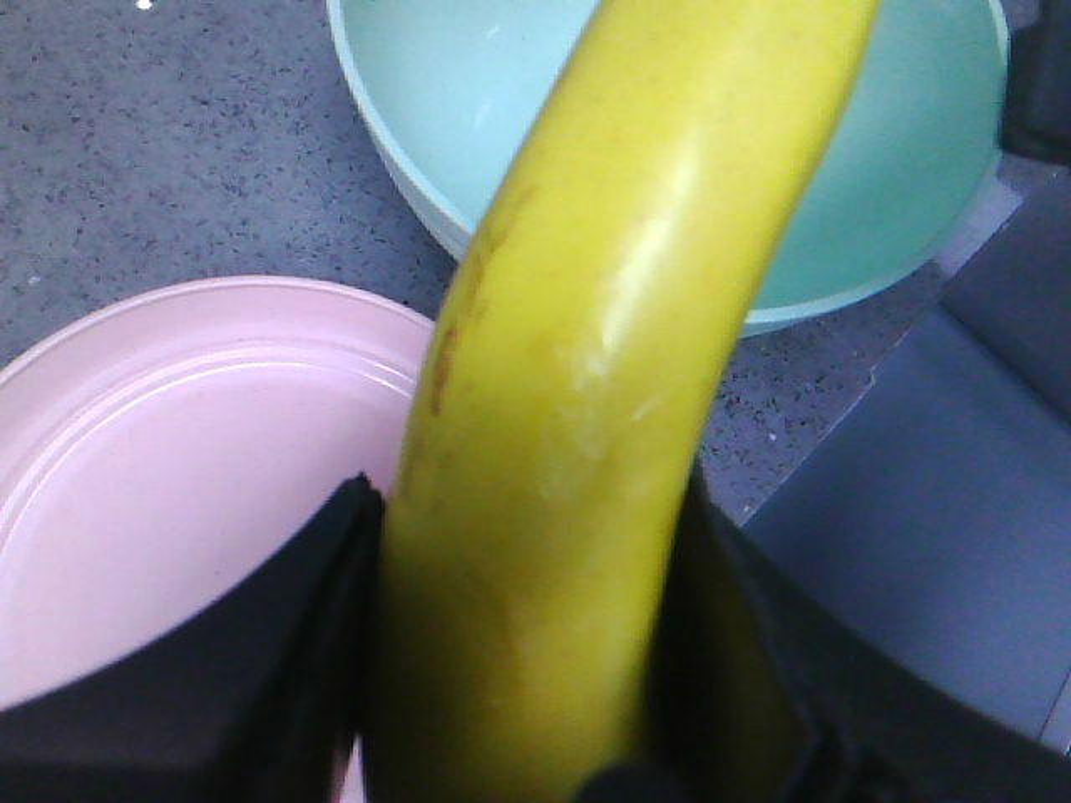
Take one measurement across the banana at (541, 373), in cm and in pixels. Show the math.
Physical size ≈ 3.6 cm
Edge pixels: (434, 340), (704, 425)
Size in pixels = √((704 − 434)² + (425 − 340)²) = 283 px
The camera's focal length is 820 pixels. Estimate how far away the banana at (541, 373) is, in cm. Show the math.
Depth = focal length × physical size ÷ size in pixels = 820 × 3.6 ÷ 283 = 10.4 cm
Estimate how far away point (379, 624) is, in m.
0.11
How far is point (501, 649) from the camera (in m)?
0.10
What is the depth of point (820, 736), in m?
0.07
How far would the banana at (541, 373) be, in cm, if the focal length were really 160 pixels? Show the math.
Depth = focal length × physical size ÷ size in pixels = 160 × 3.6 ÷ 283 = 2.0 cm
